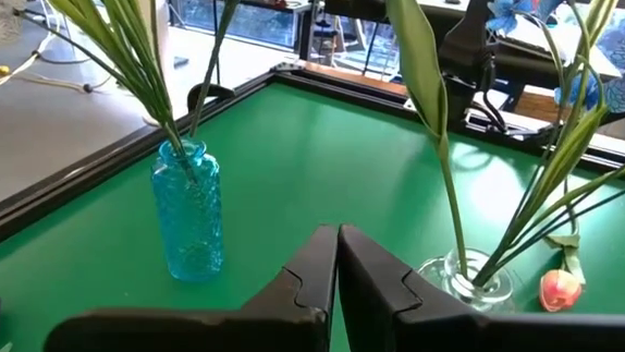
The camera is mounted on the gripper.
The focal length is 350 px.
Could you tell me the width of the blue vase? Roughly is fine.
Answer:
5 centimetres
